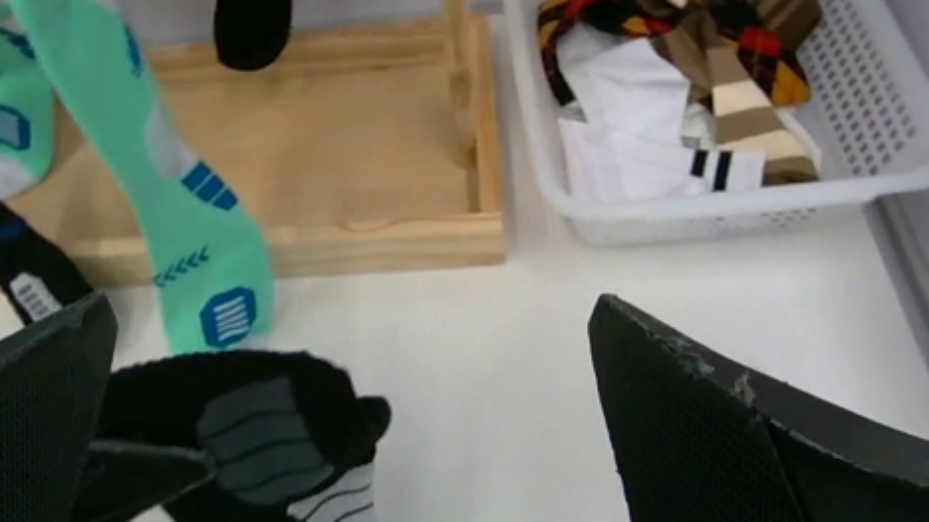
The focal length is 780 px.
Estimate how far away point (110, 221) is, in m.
0.699
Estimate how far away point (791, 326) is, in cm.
54.3
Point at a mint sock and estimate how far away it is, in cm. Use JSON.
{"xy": [205, 245], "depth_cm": 52.7}
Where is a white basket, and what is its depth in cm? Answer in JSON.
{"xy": [876, 120], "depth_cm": 55.0}
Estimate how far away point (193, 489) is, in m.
0.271
